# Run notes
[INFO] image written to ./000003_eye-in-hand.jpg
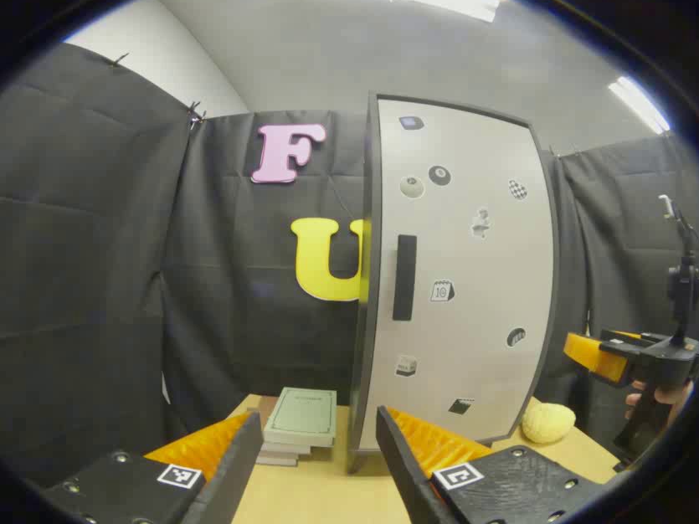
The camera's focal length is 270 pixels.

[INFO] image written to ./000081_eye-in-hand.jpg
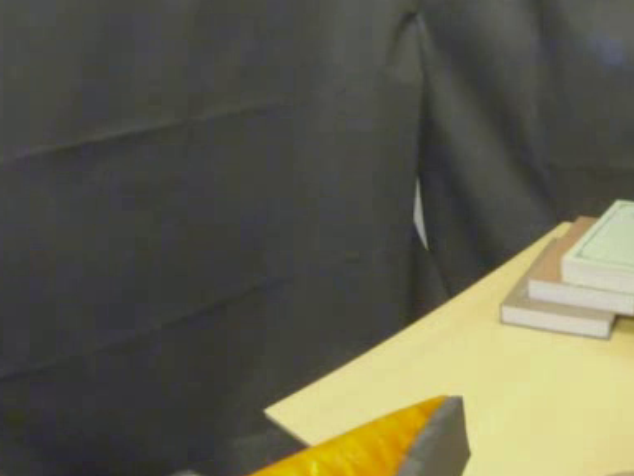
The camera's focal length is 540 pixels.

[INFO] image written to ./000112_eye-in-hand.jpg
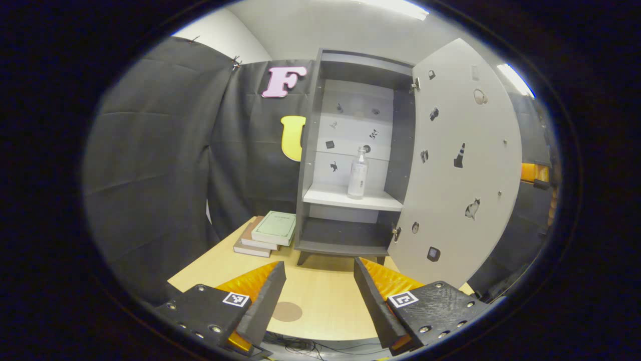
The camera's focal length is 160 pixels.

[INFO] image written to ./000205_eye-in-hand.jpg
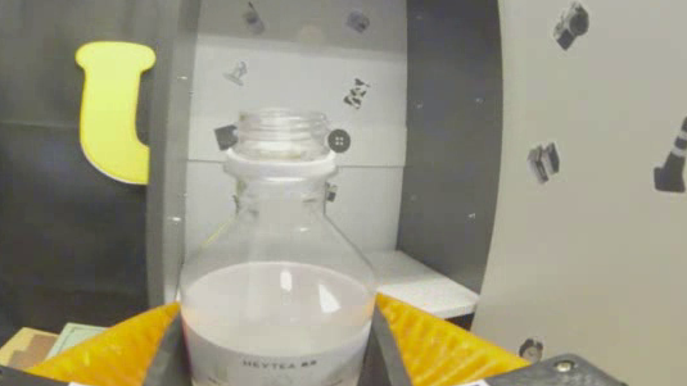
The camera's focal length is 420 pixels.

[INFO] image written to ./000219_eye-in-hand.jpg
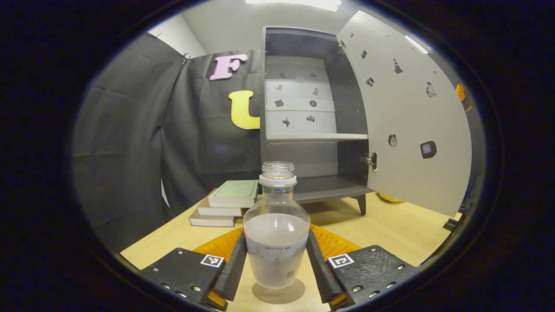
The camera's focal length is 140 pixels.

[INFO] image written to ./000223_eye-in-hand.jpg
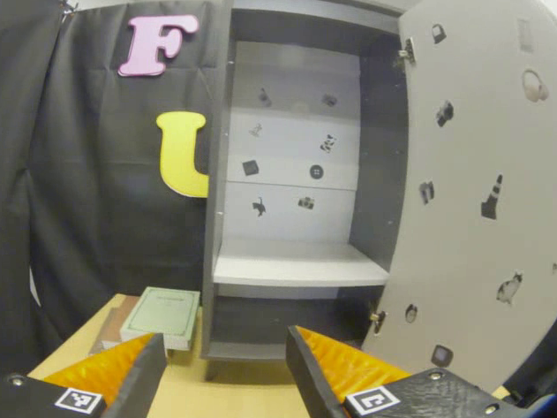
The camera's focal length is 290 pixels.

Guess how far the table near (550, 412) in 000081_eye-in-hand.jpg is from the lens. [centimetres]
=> 57.9 centimetres
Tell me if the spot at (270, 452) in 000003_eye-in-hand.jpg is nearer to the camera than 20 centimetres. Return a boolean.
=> false
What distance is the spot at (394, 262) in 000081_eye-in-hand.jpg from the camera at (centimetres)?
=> 122.8 centimetres
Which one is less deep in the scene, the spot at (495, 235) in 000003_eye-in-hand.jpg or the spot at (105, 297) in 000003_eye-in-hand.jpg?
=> the spot at (495, 235) in 000003_eye-in-hand.jpg
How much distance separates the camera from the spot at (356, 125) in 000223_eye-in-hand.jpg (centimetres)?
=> 76.3 centimetres
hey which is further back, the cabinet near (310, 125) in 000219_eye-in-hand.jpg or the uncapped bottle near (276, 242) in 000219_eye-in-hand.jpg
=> the cabinet
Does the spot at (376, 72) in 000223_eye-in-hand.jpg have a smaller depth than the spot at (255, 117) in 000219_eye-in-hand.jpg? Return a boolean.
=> true
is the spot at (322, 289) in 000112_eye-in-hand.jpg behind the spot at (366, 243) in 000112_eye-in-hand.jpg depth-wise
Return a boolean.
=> false
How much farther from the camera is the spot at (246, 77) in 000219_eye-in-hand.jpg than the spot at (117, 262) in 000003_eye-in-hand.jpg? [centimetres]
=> 23.2 centimetres
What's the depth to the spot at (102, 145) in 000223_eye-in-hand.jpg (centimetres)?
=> 80.2 centimetres
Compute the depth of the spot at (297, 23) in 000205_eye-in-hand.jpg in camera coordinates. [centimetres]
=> 61.7 centimetres
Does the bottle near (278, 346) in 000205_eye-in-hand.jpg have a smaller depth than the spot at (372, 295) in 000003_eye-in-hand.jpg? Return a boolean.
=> true
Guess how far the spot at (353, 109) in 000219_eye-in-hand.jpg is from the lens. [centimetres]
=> 49.0 centimetres
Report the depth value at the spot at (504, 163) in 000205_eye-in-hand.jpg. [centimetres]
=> 45.5 centimetres
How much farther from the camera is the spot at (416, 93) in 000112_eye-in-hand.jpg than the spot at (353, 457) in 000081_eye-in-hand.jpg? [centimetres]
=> 27.5 centimetres
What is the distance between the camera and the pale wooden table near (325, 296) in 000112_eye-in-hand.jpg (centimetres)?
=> 43.6 centimetres
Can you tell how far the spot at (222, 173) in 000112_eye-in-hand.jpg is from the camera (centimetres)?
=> 92.5 centimetres
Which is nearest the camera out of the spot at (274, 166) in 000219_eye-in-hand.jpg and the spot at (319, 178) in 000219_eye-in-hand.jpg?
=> the spot at (274, 166) in 000219_eye-in-hand.jpg
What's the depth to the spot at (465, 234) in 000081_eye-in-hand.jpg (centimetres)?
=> 124.1 centimetres
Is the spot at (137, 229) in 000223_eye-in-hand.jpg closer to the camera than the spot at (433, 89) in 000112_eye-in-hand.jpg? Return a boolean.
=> false
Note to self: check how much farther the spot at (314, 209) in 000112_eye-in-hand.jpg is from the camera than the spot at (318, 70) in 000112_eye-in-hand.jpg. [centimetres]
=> 39.2 centimetres
